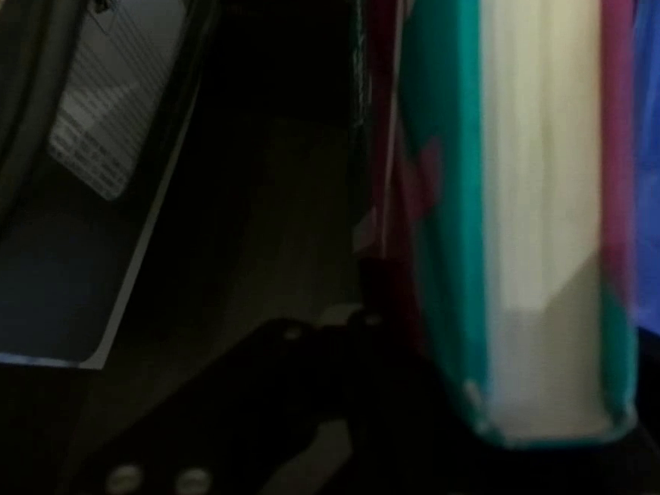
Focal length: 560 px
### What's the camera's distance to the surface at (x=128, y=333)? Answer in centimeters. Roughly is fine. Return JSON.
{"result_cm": 32}

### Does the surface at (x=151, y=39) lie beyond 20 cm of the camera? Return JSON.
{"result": true}

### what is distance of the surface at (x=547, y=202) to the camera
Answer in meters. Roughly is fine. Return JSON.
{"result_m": 0.06}

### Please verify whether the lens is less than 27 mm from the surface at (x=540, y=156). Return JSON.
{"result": false}

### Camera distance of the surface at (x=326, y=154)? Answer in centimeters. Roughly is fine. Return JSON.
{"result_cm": 33}

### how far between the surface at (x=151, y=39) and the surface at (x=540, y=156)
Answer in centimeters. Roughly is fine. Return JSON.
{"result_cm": 26}

